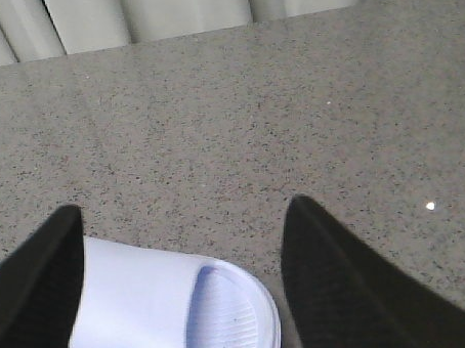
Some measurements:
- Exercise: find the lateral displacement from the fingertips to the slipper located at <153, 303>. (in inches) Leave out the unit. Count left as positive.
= 0.7
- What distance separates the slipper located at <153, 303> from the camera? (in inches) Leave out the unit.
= 11.3
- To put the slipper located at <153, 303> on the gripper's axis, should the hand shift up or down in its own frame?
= down
